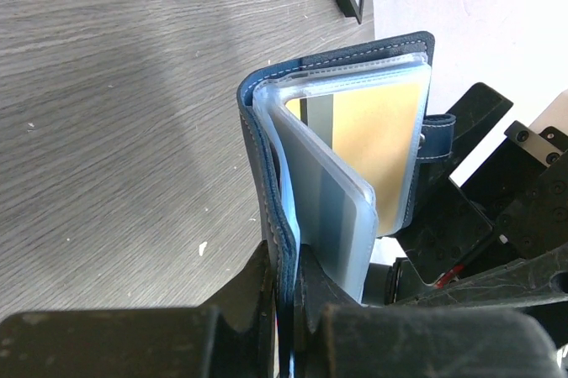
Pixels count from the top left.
Input: The tan credit card, relative to the gripper: left side or right side?
Output: right
Input: Estimate depth: the tan credit card. (in millimetres) Roughly is fine. Leave out the unit.
Output: 141
